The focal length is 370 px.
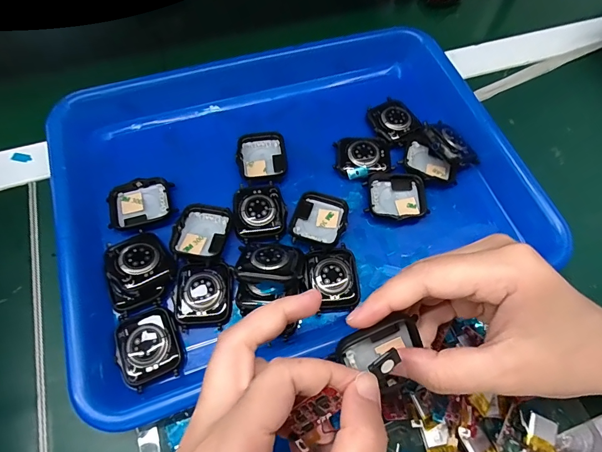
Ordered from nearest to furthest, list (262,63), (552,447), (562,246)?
(552,447)
(562,246)
(262,63)

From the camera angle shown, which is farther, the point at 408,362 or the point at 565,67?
the point at 565,67

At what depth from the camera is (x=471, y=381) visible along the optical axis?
0.168m

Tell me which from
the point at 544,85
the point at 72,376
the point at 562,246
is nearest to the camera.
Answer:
the point at 72,376

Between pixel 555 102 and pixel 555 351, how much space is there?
0.983 ft

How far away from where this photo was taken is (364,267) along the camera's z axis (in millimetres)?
265

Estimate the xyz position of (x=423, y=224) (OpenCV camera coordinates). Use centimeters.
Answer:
(9.3, -0.1, 28.1)

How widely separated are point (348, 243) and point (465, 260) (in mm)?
111

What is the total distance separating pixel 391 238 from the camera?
0.904 feet

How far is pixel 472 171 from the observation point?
0.989 feet

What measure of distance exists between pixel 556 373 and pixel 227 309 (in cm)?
17.7

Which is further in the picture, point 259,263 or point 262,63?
point 262,63

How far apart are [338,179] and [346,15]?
2447 mm

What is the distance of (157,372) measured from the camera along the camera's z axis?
0.224 m

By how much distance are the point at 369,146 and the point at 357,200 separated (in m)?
0.046

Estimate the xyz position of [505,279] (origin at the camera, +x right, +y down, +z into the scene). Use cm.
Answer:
(9.0, 2.3, 16.3)

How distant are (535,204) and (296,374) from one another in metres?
0.227

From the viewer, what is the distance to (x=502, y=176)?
0.951ft

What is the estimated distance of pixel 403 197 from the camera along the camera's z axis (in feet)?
0.945

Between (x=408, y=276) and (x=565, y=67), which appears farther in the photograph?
(x=565, y=67)

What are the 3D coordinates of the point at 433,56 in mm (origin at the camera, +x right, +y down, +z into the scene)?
(120, -153, 337)

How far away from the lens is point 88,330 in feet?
0.737

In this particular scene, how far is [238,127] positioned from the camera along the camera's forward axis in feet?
1.036
